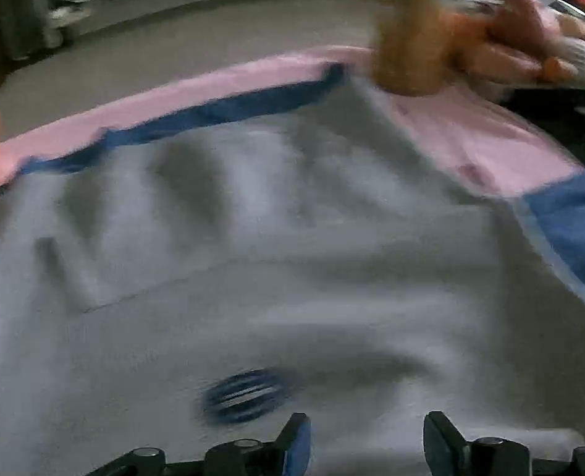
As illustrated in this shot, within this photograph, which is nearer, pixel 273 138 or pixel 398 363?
pixel 398 363

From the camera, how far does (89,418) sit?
24.2 cm

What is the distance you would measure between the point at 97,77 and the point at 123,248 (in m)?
1.56

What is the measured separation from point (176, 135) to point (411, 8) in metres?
0.26

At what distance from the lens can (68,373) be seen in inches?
10.47

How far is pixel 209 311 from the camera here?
291 mm

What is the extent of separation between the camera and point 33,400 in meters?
0.25

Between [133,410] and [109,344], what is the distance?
5.5cm

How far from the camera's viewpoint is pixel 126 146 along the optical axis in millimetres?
422

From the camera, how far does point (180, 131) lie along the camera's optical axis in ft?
1.51

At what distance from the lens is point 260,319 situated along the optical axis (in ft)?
0.93

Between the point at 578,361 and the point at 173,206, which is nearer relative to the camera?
the point at 578,361

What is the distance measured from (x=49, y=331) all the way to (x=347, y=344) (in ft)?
0.69

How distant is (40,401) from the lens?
0.25m

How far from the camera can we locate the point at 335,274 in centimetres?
30.4

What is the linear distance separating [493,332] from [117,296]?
0.26 meters

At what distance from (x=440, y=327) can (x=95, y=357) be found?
0.730ft

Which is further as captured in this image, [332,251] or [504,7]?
[504,7]

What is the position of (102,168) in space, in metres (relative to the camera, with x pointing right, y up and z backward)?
(-0.183, 0.071, -0.410)

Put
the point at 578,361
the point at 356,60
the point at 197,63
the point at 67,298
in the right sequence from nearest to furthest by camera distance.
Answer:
the point at 578,361 → the point at 67,298 → the point at 356,60 → the point at 197,63

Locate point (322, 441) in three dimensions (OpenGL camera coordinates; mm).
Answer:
(14, -104, -220)

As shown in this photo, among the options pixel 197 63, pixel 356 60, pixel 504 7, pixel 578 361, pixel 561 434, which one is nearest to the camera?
pixel 561 434

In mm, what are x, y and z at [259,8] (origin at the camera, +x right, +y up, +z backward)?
(-192, 1069, -1943)
